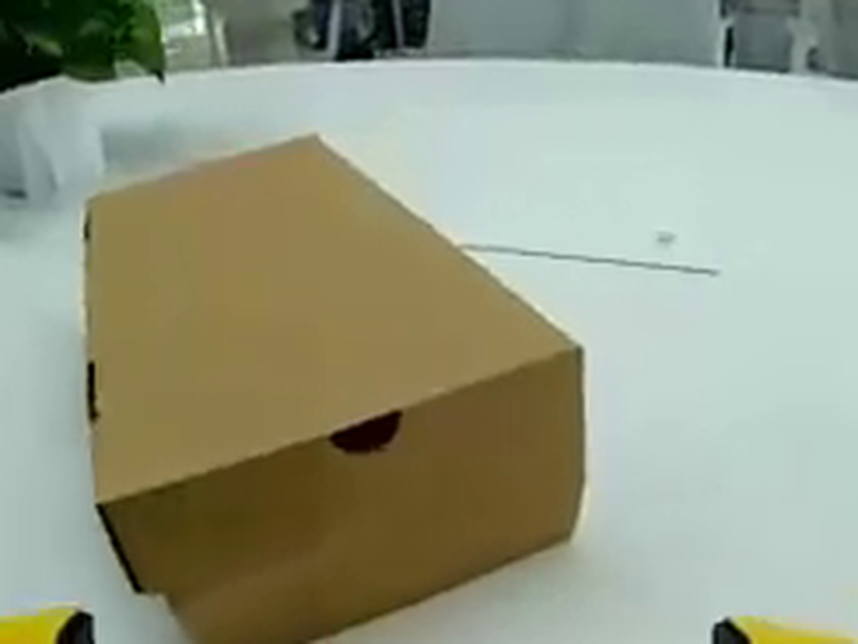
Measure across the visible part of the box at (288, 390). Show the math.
Physical size ≈ 15.6 cm
Edge pixels: (93, 456), (535, 308)
Apparent size = √((535 − 93)² + (456 − 308)²) = 466 px
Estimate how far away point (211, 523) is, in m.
0.207
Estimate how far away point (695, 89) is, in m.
0.811
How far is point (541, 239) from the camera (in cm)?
50.9
